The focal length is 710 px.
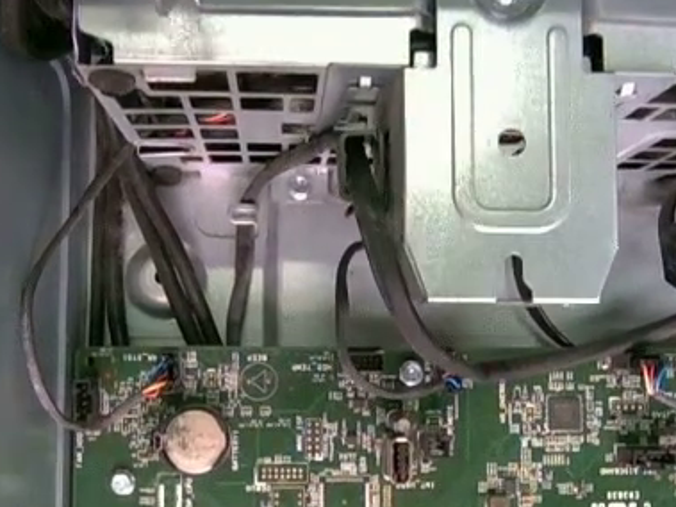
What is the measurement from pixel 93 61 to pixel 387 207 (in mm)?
76

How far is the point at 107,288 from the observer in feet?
0.79

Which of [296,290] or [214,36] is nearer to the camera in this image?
[214,36]

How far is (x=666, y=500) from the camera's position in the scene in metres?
0.23

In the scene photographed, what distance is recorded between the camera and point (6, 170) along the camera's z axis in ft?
0.59

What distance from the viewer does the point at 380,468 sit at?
22.8 cm

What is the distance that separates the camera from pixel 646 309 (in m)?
0.26

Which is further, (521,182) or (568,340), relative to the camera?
(568,340)

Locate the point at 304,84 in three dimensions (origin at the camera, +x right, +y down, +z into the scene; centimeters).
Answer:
(-0.8, -4.0, 17.5)

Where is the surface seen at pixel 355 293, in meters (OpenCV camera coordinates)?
(0.006, 0.014, 0.249)

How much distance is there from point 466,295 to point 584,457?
0.371ft

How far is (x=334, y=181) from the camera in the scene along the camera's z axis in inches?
9.98

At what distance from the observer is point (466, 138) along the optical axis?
16.0cm

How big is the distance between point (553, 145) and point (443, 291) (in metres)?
0.04

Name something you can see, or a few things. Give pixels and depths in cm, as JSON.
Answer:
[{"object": "motherboard", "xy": [332, 502], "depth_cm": 22.5}]

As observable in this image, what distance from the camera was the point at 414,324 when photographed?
0.17 m

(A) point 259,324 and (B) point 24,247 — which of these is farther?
(A) point 259,324
